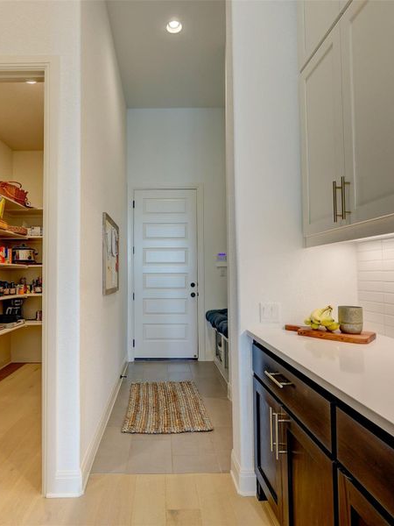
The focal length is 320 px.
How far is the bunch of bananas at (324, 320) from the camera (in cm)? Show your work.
Opposite edges: (304, 322), (338, 322)
Physical size ≈ 16.1 cm
Apparent size = 338 − 304 = 34 px
Distance from the camera = focal length × physical size ÷ apparent size = 320 × 16.1 ÷ 34 = 151.5 cm
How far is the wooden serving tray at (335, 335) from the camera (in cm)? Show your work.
Opposite edges: (285, 330), (376, 338)
Physical size ≈ 40.0 cm
Apparent size = √((376 − 285)² + (338 − 330)²) = 91 px
Distance from the camera = focal length × physical size ÷ apparent size = 320 × 40.0 ÷ 91 = 140.7 cm
